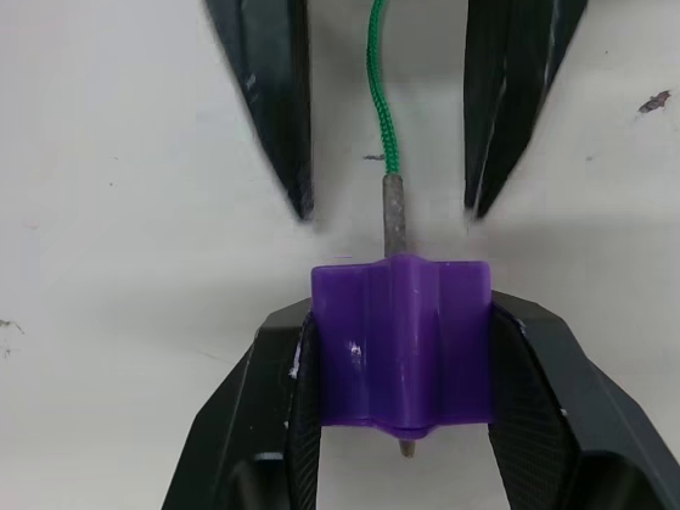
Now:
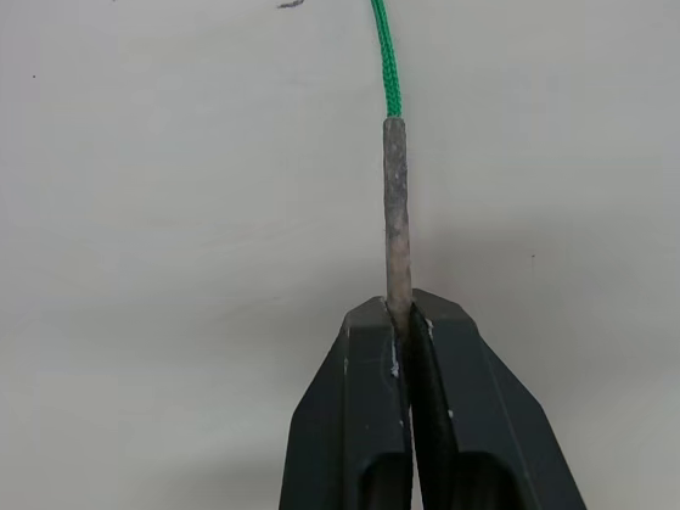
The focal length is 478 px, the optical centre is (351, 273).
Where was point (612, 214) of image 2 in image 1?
[674, 432]
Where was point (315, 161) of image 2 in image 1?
hidden
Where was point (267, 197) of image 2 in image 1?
hidden
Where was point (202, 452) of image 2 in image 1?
out of view
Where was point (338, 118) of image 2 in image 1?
hidden
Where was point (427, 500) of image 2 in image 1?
on the gripper
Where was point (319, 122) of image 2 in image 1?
hidden
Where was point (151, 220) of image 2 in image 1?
[204, 347]
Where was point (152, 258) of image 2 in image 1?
[199, 386]
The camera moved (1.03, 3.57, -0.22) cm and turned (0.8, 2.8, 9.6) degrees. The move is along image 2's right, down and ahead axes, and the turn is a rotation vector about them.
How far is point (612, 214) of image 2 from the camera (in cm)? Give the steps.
In image 1: (674, 432)
Lens distortion: too large to triangulate
Estimated depth ~ 10.2 cm
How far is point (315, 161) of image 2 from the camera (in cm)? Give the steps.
In image 1: hidden, so can't triangulate
Estimated depth ~ 10.6 cm
